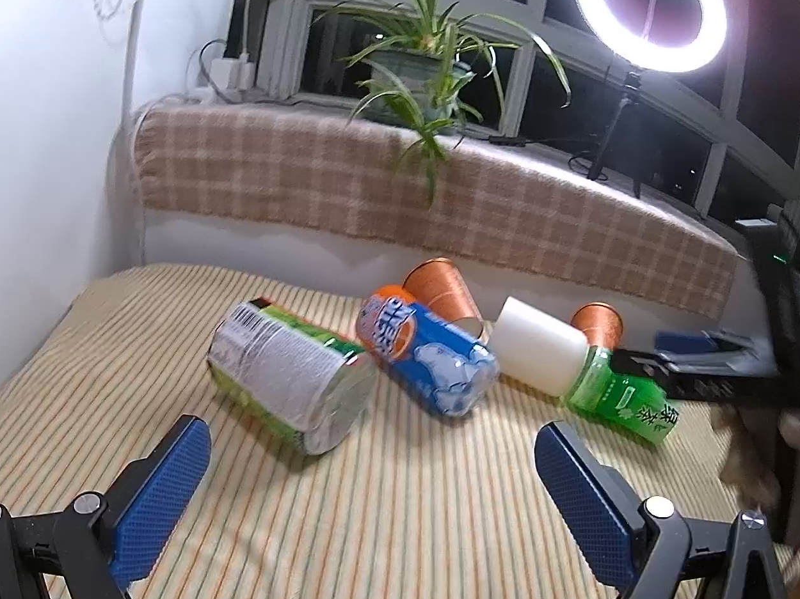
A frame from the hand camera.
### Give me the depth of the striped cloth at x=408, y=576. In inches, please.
7.7 inches

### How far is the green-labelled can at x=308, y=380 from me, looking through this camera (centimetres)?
22.8 centimetres

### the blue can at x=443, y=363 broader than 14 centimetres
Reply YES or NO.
NO

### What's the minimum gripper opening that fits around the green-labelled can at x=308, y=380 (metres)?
0.071 metres

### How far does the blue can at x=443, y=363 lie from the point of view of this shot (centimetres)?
29.8 centimetres

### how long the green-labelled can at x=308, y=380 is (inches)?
4.6 inches

